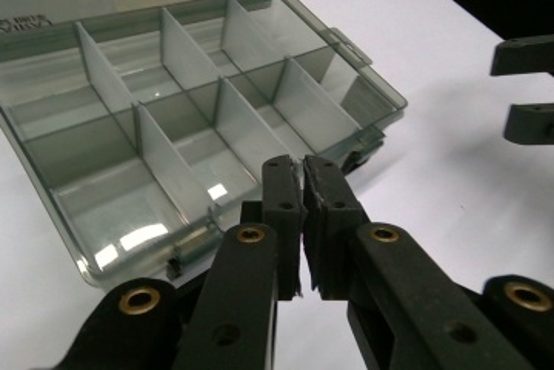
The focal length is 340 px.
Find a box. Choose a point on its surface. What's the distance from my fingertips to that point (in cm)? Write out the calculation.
Where the fingertips would meet: at (305, 191), depth ≈ 11.2 cm
Box: at (125, 142), depth ≈ 16.7 cm
Ahead = object depth - fingertip depth = 16.7 - 11.2 = 5.5 cm
Right of the fingertips ≈ -8.5 cm
Down from the fingertips ≈ -2.3 cm
Straight-line distance = sqrt(ahead^2 + right^2 + down^2) = sqrt(5.5^2 + (-8.5)^2 + (-2.3)^2) = 10.4 cm
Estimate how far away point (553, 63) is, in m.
0.221
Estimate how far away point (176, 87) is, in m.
0.218
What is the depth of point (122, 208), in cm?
16.7
